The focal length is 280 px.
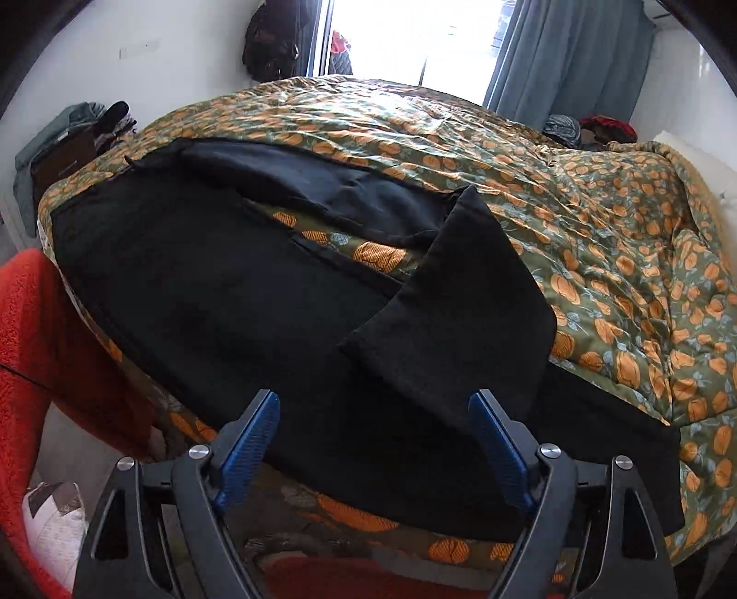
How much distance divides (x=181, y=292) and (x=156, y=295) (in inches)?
1.09

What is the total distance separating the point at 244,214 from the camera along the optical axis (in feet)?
0.893

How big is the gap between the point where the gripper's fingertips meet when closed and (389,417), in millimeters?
39

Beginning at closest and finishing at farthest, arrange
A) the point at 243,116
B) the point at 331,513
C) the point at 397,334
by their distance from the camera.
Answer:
the point at 331,513 → the point at 397,334 → the point at 243,116

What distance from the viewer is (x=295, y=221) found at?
273 millimetres

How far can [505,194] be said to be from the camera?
425mm

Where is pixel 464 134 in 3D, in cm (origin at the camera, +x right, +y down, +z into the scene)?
(27.4, -55.3, 70.1)

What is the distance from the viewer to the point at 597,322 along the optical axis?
9.57 inches

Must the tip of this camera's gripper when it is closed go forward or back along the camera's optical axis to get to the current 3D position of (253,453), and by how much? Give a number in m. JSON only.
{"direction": "back", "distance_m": 0.049}

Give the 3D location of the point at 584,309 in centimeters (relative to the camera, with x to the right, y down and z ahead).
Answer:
(23.9, -0.8, 25.7)

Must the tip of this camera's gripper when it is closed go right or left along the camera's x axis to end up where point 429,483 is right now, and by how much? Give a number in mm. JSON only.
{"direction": "right", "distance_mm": 30}

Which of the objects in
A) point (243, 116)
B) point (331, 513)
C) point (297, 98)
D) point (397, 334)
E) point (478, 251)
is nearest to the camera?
point (331, 513)

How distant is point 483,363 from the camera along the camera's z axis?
0.588ft

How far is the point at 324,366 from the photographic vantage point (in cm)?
17.6

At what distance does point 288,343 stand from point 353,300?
0.062m

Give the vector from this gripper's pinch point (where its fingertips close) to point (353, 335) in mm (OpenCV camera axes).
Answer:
(-14, -25, 46)

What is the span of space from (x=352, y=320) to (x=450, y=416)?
95 mm

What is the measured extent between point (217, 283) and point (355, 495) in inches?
7.46

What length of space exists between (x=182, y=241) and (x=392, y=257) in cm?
21.4

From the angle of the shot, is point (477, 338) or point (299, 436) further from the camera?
point (477, 338)

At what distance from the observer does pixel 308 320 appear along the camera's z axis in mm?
198

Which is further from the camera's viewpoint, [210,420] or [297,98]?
[297,98]

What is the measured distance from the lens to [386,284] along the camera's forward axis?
0.753 feet

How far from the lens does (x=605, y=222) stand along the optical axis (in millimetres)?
471

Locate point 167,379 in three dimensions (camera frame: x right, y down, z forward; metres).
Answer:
(-0.141, 0.043, 0.152)

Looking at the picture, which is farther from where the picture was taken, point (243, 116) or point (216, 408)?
point (243, 116)

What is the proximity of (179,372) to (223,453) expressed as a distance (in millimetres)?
125
